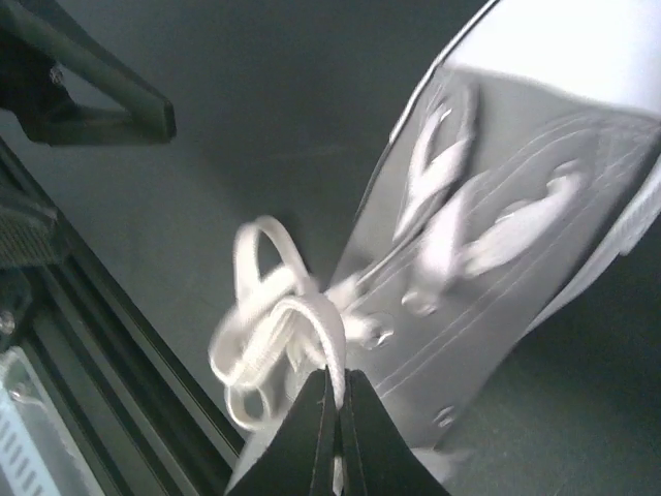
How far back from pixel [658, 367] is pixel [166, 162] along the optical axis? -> That's about 11.2 centimeters.
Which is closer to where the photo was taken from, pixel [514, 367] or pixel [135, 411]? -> Pixel [514, 367] is closer.
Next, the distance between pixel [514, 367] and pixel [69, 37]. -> About 19.3 centimeters.
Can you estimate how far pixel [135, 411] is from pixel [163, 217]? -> Looks like 11.6 centimeters.
